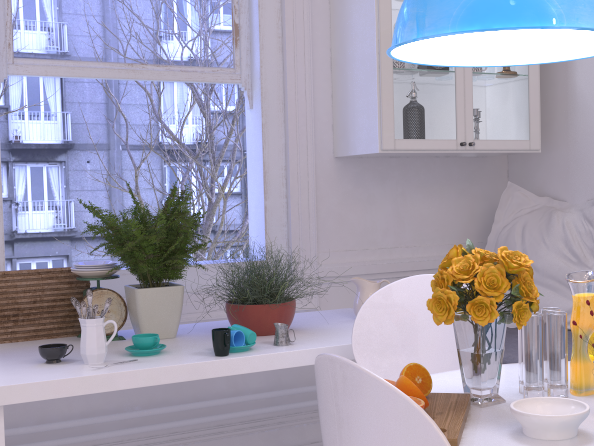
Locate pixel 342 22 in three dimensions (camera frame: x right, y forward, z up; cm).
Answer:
(19, 370, 84)

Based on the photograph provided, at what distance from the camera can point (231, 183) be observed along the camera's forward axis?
4.90 metres

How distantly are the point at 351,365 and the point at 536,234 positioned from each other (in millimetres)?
2708

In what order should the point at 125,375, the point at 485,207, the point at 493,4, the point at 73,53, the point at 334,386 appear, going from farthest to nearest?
the point at 485,207
the point at 73,53
the point at 125,375
the point at 493,4
the point at 334,386

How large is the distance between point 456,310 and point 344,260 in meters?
2.00

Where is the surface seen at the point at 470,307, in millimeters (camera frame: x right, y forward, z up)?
(353, 1785, -172)

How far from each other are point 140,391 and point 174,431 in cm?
22

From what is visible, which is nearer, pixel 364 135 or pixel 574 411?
pixel 574 411

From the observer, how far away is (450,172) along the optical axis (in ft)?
13.4

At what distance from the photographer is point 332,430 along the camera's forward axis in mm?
1381

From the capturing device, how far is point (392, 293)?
101 inches

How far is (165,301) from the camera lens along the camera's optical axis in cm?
292

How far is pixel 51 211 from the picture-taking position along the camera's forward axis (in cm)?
662

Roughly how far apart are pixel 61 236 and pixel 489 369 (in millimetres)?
5251

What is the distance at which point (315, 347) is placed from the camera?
8.81 feet

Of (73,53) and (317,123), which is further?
(317,123)

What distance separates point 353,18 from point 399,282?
1461 mm

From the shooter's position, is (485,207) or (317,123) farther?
(485,207)

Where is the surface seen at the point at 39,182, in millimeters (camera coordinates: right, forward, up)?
(-1855, 6577, 293)

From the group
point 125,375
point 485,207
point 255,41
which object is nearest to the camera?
point 125,375

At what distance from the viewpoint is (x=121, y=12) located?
141 inches

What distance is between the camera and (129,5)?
3594mm

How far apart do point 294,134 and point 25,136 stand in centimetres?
340
